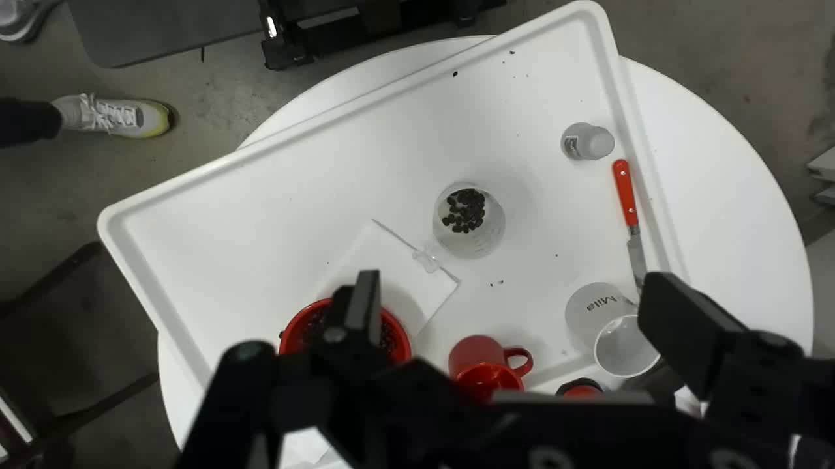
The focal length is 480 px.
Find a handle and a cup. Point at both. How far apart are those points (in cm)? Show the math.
Handle: pixel (618, 167), depth ≈ 59.0 cm
Cup: pixel (483, 373), depth ≈ 63.6 cm
Gap across the image ≈ 31.3 cm
Depth gap = 63.6 − 59.0 = 4.6 cm
Distance = √(gap across the image² + depth gap²) = √(31.3² + 4.6²) = 31.6 cm
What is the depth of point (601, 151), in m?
0.548
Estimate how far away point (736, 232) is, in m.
0.627
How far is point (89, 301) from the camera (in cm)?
148.5
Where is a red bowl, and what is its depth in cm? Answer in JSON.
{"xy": [401, 341], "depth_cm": 62.2}
